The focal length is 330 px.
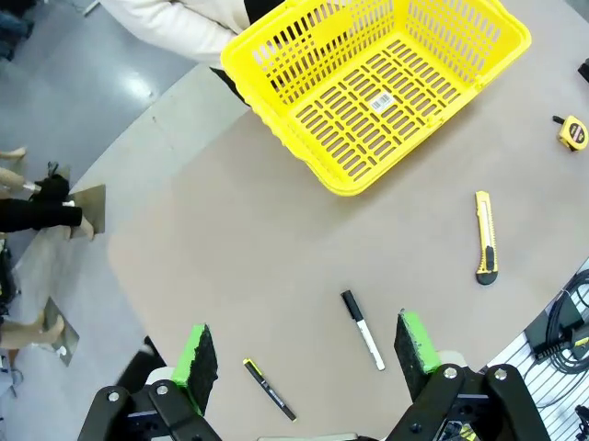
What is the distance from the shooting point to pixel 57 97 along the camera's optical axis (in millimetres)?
2008

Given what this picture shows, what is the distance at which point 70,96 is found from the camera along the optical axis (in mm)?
1962

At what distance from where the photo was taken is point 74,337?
5.341 feet

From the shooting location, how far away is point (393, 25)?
1.664 ft

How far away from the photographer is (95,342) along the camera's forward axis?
5.213ft

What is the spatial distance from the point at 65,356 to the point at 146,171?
128.9cm

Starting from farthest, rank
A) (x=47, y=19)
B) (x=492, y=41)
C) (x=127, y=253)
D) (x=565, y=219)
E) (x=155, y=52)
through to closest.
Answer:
(x=47, y=19) → (x=155, y=52) → (x=127, y=253) → (x=565, y=219) → (x=492, y=41)

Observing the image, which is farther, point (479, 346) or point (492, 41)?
point (479, 346)

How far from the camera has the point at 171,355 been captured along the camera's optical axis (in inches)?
21.68

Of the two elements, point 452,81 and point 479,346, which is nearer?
point 479,346

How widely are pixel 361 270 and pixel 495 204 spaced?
0.803 feet

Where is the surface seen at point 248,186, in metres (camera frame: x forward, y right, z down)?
(0.558, -0.076, -0.062)

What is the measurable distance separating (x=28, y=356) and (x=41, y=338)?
0.583 m

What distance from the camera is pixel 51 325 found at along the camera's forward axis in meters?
1.681

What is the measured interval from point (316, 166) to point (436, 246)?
26.1cm

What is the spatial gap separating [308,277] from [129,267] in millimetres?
353

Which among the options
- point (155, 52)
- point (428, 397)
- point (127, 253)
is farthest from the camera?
point (155, 52)

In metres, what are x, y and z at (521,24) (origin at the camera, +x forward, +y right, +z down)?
(0.301, 0.296, -0.259)

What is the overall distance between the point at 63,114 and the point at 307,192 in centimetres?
235.7

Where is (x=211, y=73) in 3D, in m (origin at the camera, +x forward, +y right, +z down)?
(1.652, -0.446, -0.820)

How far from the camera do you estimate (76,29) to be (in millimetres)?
2113

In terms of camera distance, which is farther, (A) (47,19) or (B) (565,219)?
(A) (47,19)

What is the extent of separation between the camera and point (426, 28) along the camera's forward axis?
18.28 inches
